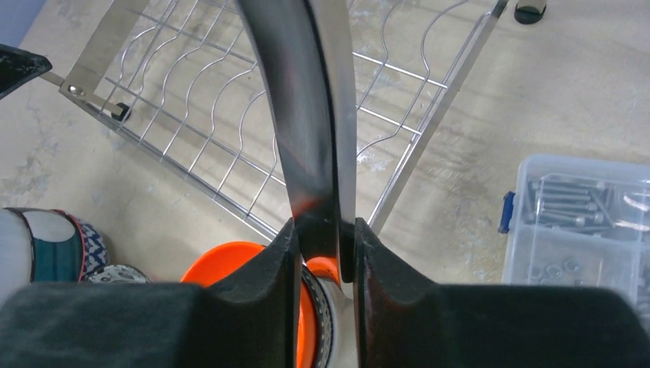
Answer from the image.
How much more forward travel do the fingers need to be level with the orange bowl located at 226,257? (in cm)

About 2.3 cm

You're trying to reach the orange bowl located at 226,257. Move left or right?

Left

